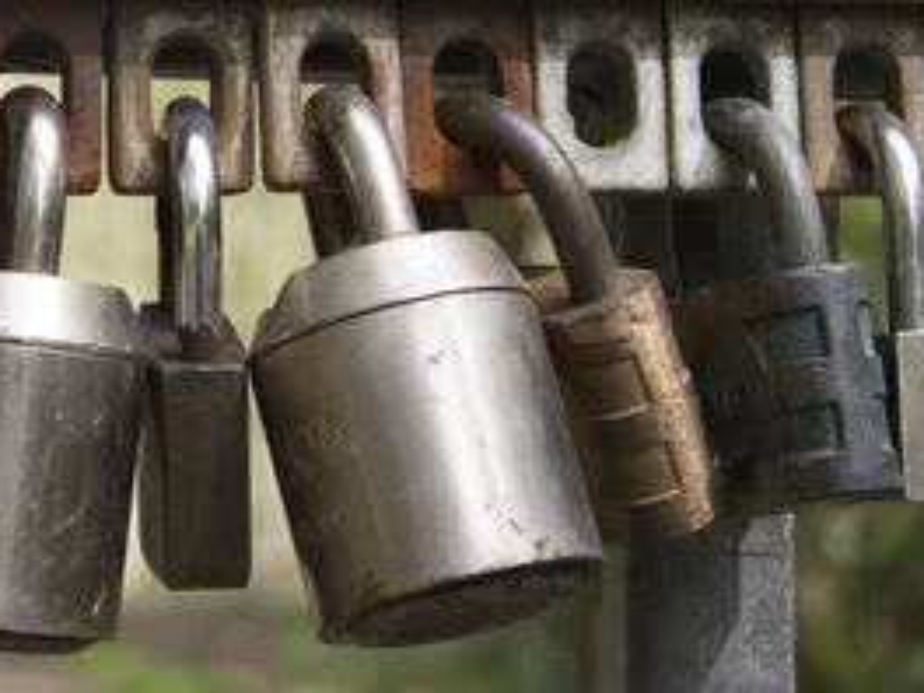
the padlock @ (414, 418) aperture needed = 6 cm
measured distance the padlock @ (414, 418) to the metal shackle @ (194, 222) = 6 cm
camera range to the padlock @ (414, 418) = 69 cm
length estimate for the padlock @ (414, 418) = 11 cm
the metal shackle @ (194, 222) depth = 71 cm
